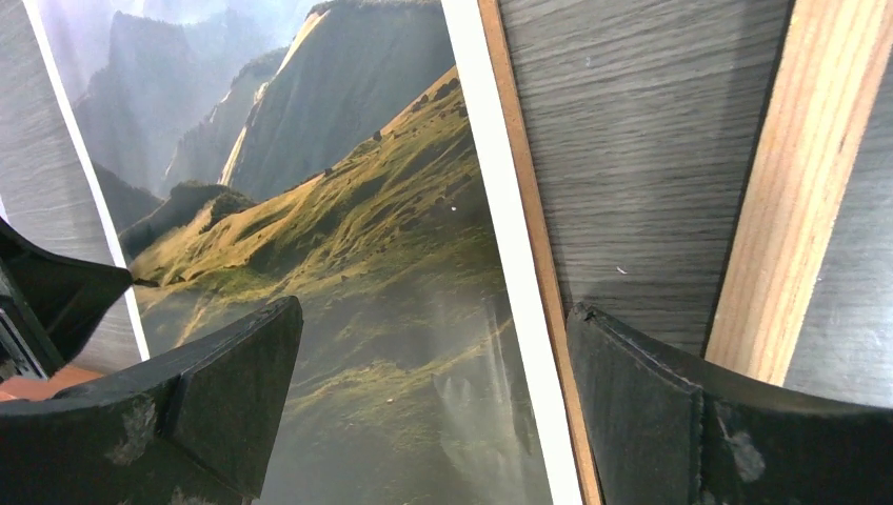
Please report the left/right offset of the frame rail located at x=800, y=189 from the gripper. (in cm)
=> 8.2 centimeters to the right
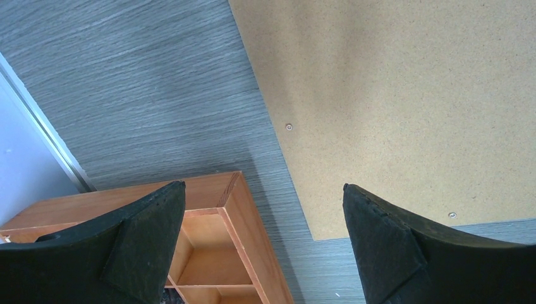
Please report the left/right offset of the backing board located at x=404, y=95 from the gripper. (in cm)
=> 9.4 centimeters to the right
